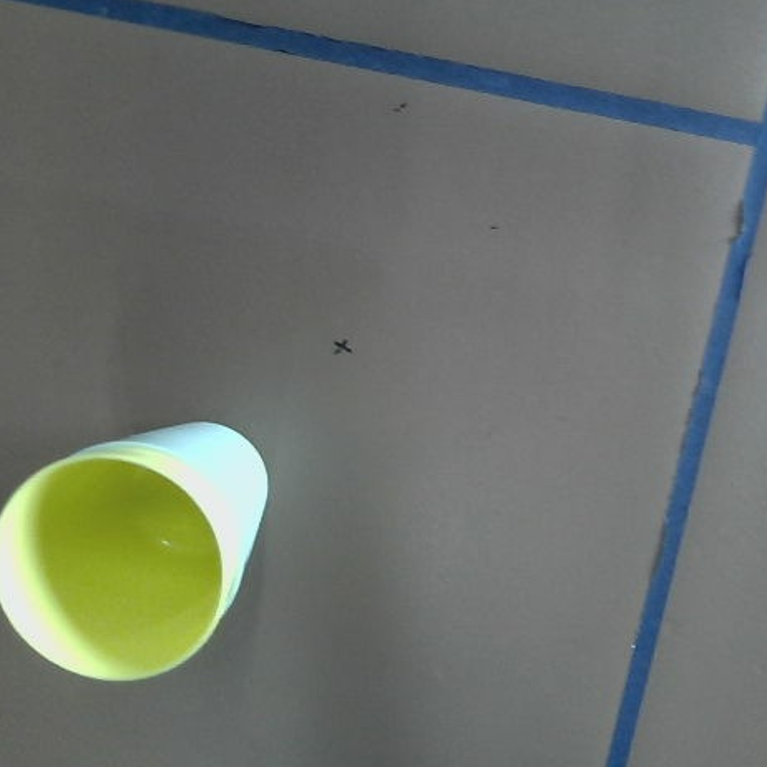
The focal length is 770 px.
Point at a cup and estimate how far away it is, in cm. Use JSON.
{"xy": [123, 543], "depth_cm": 31.7}
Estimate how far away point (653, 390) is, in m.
0.347
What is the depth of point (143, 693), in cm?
36.0
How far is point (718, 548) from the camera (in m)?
0.358
